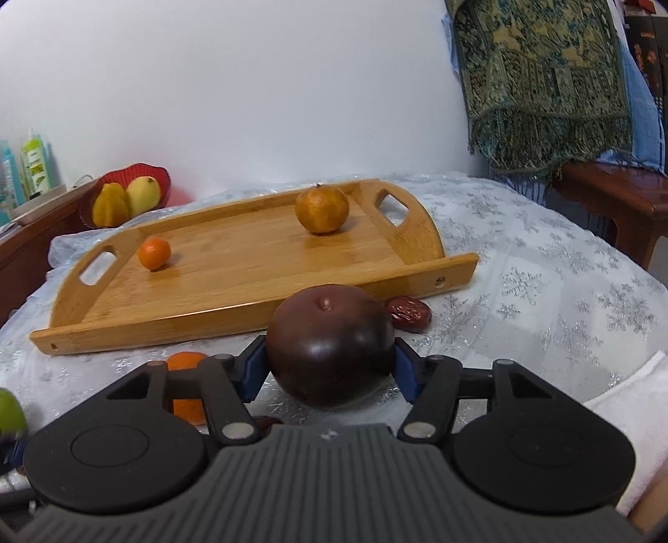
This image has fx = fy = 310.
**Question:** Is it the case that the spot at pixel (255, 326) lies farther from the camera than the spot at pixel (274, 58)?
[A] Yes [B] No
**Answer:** B

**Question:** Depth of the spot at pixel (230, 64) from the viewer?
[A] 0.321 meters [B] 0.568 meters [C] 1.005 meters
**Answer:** B

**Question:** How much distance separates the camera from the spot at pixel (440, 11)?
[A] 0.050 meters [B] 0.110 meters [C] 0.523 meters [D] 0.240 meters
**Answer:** C

